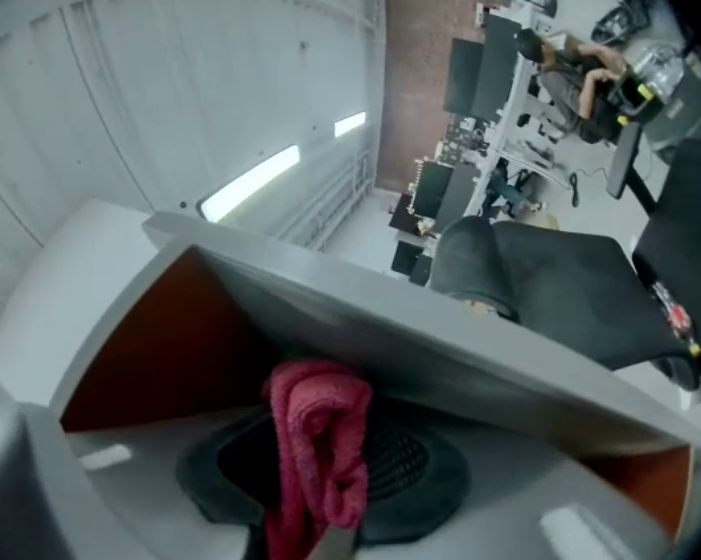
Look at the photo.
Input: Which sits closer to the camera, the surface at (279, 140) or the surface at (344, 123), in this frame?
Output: Between the surface at (279, 140) and the surface at (344, 123), the one closer to the camera is the surface at (279, 140).
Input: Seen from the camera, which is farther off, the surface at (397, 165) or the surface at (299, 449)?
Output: Measured from the camera, the farther of the surface at (397, 165) and the surface at (299, 449) is the surface at (397, 165).
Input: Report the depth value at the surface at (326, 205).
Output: From the lens, the surface at (326, 205) is about 3.52 m away.
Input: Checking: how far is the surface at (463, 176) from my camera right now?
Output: The range from the camera to the surface at (463, 176) is 1.65 m.
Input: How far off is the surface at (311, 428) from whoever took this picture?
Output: Along the camera's viewing axis, the surface at (311, 428) is 0.07 m out.
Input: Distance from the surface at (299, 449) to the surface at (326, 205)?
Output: The segment joining the surface at (326, 205) and the surface at (299, 449) has a length of 3.76 m.
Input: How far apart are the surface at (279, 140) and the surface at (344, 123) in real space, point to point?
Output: As the crow flies, the surface at (279, 140) to the surface at (344, 123) is 1.12 m.
